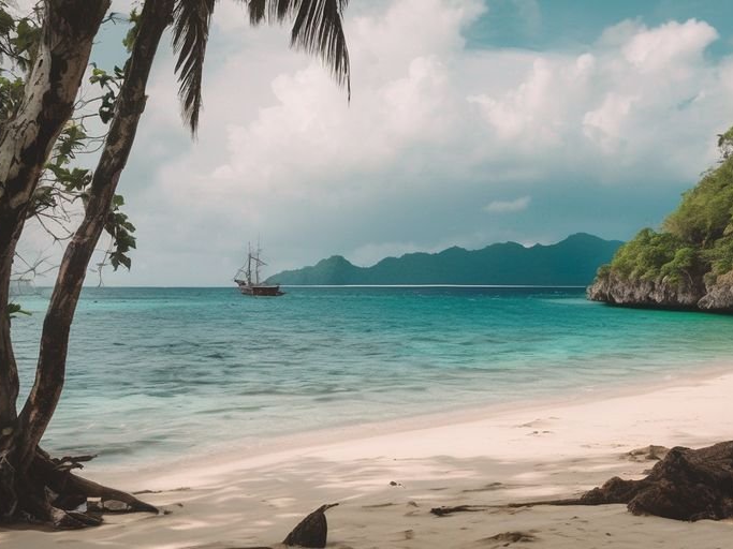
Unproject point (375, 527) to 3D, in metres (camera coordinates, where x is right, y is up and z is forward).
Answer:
(0.06, -1.61, 4.14)

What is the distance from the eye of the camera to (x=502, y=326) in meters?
41.8

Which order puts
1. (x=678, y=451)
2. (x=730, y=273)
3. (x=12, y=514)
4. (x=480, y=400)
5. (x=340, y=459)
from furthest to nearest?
(x=730, y=273), (x=480, y=400), (x=340, y=459), (x=12, y=514), (x=678, y=451)

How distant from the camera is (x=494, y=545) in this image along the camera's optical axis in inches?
136

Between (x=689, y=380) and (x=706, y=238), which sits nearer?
(x=689, y=380)

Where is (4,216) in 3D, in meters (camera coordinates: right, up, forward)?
(-2.60, 0.42, 4.90)

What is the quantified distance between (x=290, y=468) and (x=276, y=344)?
23732mm

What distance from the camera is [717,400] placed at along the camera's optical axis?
1026 centimetres

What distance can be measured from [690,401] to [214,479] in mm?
7726

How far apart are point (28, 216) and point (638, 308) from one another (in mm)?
66154

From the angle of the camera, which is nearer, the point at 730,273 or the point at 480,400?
the point at 480,400

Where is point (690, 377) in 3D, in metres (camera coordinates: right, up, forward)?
(7.81, -2.50, 15.13)

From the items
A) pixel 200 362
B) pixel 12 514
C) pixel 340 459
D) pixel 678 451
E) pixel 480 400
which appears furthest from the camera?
pixel 200 362

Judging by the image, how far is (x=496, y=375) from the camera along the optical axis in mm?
17567

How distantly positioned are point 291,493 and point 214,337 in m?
32.2

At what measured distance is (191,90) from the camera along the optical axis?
7.00 meters

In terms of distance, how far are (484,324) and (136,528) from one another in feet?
136

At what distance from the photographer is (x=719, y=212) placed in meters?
53.9

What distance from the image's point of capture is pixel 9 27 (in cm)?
567

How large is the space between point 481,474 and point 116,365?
19436mm

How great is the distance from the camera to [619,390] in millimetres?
13516

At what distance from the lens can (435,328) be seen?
1633 inches

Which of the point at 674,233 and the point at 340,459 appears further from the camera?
the point at 674,233
